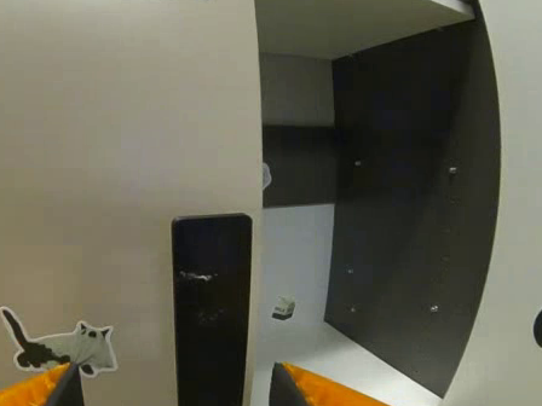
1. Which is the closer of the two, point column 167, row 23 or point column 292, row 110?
point column 167, row 23
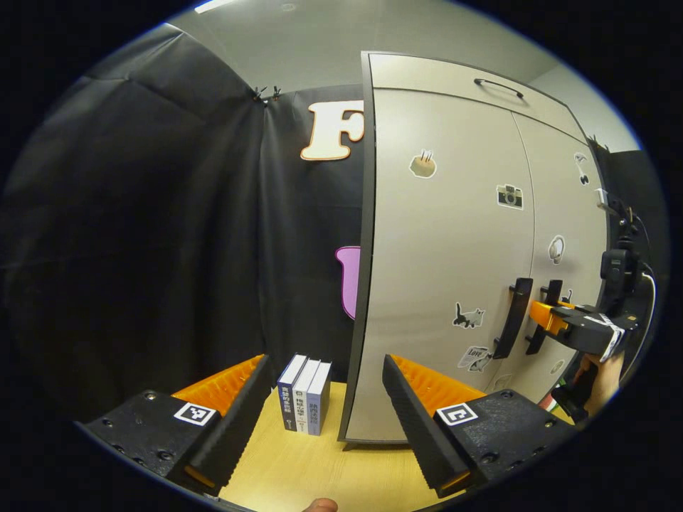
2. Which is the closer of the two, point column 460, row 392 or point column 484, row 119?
point column 460, row 392
